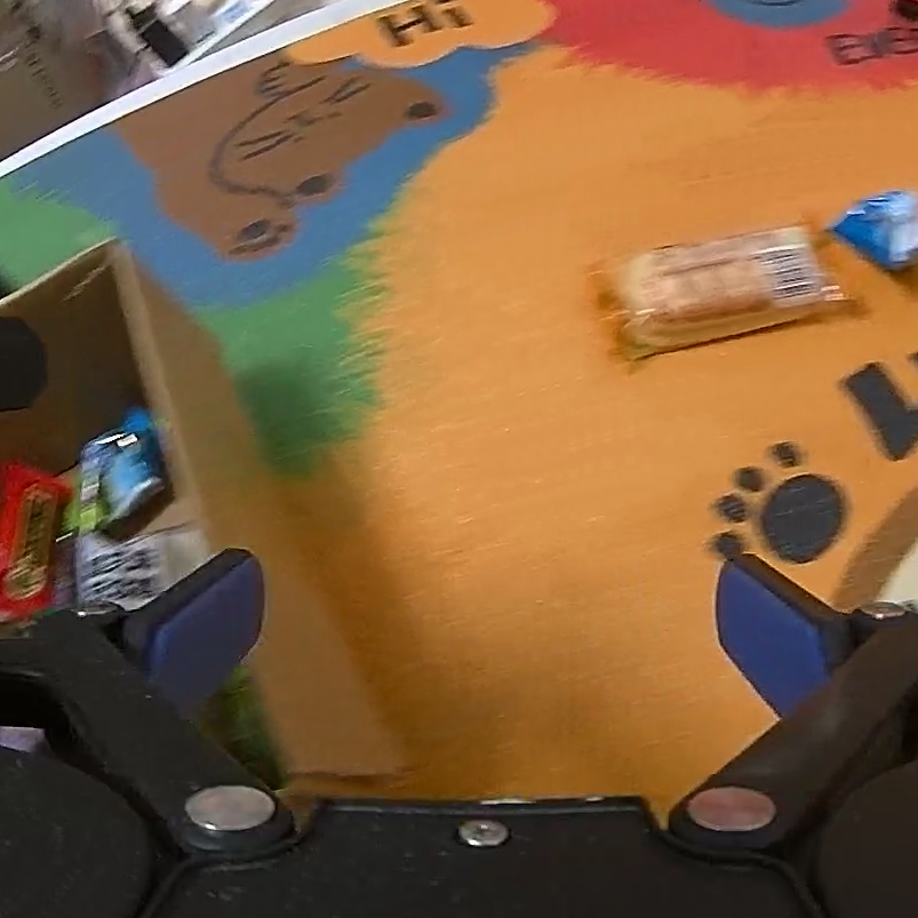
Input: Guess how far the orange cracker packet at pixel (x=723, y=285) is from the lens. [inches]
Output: 12.9 inches
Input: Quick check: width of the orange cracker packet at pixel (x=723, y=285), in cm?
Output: 4.0 centimetres
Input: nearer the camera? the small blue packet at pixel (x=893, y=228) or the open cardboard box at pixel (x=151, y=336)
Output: the open cardboard box
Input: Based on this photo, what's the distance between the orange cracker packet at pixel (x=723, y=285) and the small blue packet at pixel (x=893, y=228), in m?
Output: 0.080 metres
